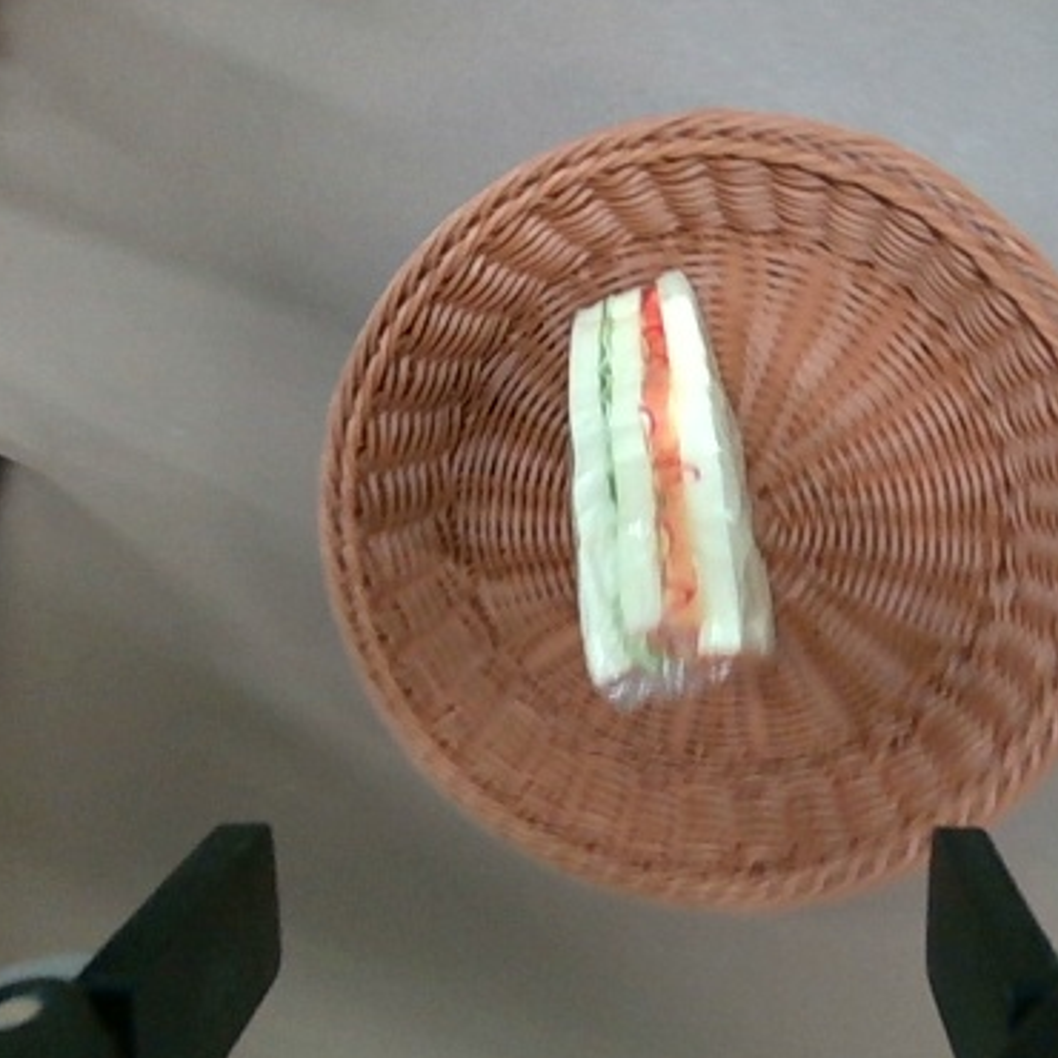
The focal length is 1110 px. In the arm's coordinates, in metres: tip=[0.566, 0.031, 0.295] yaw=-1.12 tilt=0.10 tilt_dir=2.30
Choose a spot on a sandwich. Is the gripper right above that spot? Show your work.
Sandwich: pixel (667, 484)
Spot straight below the gripper: (705, 546)
Gap right in the image ≈ -0.013 m
Gap up in the image ≈ 0.016 m
Image right, in the arm's axes = (cos(yaw), sin(yaw)) = (cos(-1.12), sin(-1.12)) = (0.436, -0.900)
Image up, in the arm's axes = (-sin(yaw), cos(yaw)) = (0.900, 0.436)
Move = gap right * image right + gap up * image up = -0.013 * (0.436, -0.900) + 0.016 * (0.900, 0.436) = (0.009, 0.019) m
Target = tip + move = (0.566, 0.031) + (0.009, 0.019) = (0.575, 0.050) m
Distance to move = sqrt(0.009^2 + 0.019^2) = 0.021 m
Lined up (within 0.02 m)? 0.021 >= 0.02, so no
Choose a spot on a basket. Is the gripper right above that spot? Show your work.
Basket: pixel (973, 501)
Spot straight below the gripper: (705, 546)
Gap right in the image ≈ 0.095 m
Gap up in the image ≈ -0.005 m, after correcting for the viewing angle (in raw pixels, the point is above the landing spot)
Image right, in the arm's axes = (cos(yaw), sin(yaw)) = (cos(-1.12), sin(-1.12)) = (0.436, -0.900)
Image up, in the arm's axes = (-sin(yaw), cos(yaw)) = (0.900, 0.436)
Move = gap right * image right + gap up * image up = 0.095 * (0.436, -0.900) + (-0.005) * (0.900, 0.436) = (0.037, -0.088) m
Target = tip + move = (0.566, 0.031) + (0.037, -0.088) = (0.603, -0.057) m
Distance to move = sqrt(0.037^2 + (-0.088)^2) = 0.095 m
Lined up (within 0.02 m)? 0.095 >= 0.02, so no
